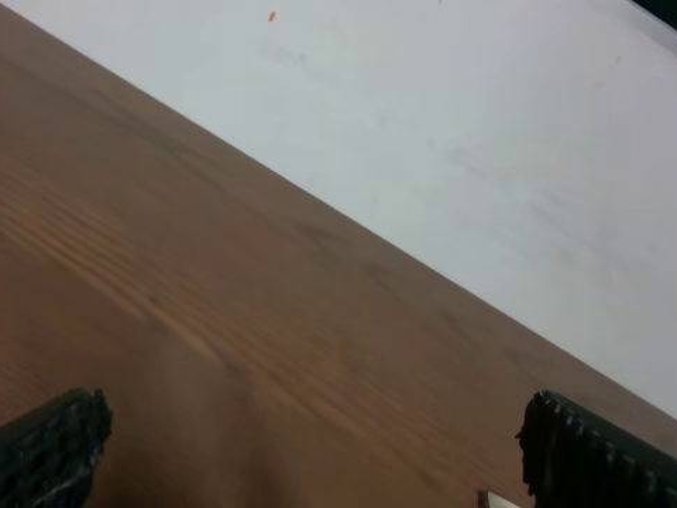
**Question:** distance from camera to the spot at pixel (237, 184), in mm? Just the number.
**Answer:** 526

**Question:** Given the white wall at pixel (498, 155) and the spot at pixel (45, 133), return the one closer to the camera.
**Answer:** spot at pixel (45, 133)

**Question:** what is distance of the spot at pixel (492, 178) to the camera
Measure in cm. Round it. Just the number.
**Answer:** 57

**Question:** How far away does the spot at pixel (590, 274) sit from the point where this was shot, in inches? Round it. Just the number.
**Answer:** 24

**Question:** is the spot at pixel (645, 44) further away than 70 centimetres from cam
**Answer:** No.

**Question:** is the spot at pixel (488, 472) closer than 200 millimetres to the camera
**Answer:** No.

